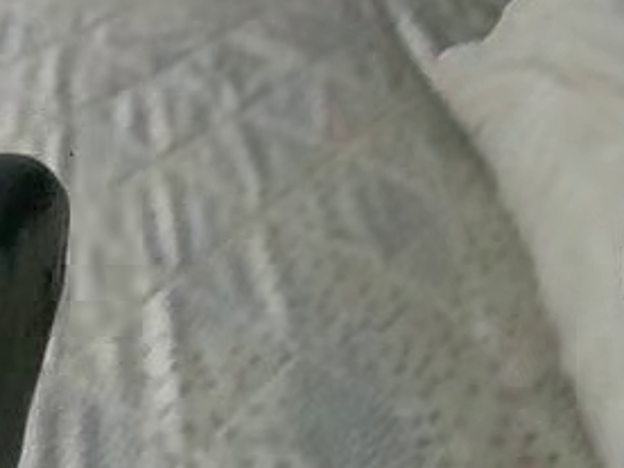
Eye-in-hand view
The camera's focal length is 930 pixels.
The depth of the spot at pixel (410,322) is 22.9 inches.
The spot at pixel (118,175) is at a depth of 26.4 inches.
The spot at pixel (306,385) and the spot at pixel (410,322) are 3.3 inches apart.
